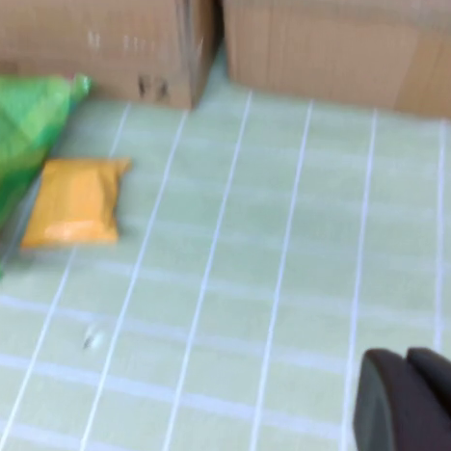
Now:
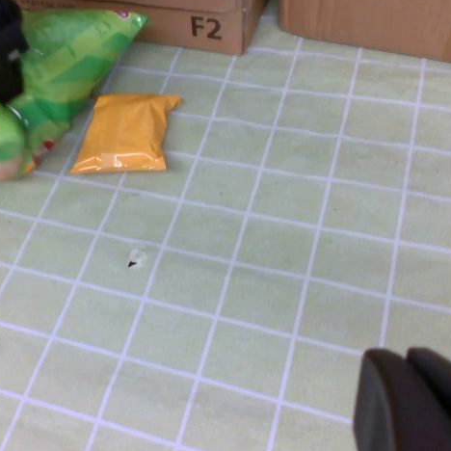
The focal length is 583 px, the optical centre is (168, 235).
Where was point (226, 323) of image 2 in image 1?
[188, 406]
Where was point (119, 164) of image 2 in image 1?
[71, 236]
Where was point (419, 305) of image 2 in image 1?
hidden
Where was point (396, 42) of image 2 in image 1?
[346, 96]
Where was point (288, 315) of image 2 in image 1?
[249, 393]
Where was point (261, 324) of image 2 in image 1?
[222, 404]
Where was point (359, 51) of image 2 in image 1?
[311, 103]
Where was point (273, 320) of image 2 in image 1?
[233, 399]
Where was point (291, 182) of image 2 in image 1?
[247, 247]
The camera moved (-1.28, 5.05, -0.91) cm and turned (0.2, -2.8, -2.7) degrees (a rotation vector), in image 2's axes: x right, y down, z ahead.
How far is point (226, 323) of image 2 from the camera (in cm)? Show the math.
In image 1: (188, 406)
Lens distortion: small
With the camera's turn undone = (188, 406) rotated by (-0.2, 2.8, 2.7) degrees = (208, 410)
Parallax in y = 410 - 323 = 87 px
Pixels from centre = 410 - 235 = 175 px
Depth = (focal length * move down - pixels from centre * move ahead) / parallax = (583 * 5.05 - 175 * (-0.91)) / 87 = (2944.15 - (-159.25)) / 87 = 3103.4 / 87 = 35.7 cm
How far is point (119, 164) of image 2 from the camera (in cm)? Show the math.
In image 1: (71, 236)
Lens distortion: small
With the camera's turn undone = (71, 236) rotated by (-0.2, 2.8, 2.7) degrees = (100, 234)
Parallax in y = 234 - 164 = 70 px
Pixels from centre = 234 - 235 = -1 px
Depth = (focal length * move down - pixels from centre * move ahead) / parallax = (583 * 5.05 - (-1) * (-0.91)) / 70 = (2944.15 - 0.91) / 70 = 2943.24 / 70 = 42.0 cm
